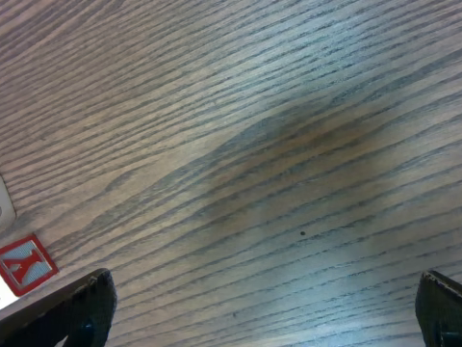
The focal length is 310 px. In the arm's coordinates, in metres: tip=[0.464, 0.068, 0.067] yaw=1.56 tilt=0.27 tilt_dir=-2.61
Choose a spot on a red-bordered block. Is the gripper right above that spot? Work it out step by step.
Red-bordered block: pixel (21, 260)
Where the gripper would land: (283, 210)
Error right in the picture ≈ -0.152 m
Error up in the picture ≈ -0.035 m
Picture right, in the arm's axes = (cos(yaw), sin(yaw)) = (cos(1.56), sin(1.56)) = (0.011, 1.000)
Picture up, in the arm's axes = (-sin(yaw), cos(yaw)) = (-1.000, 0.011)
Move = error right · picture right + error up · picture up = -0.152 · (0.011, 1.000) + (-0.035) · (-1.000, 0.011) = (0.033, -0.152) m
New position = tip + move = (0.464, 0.068) + (0.033, -0.152) = (0.497, -0.084) m
Length of the move = √(0.033² + (-0.152)²) = 0.156 m
Lined up (within 0.02 m)? 0.156 ≥ 0.02, so no
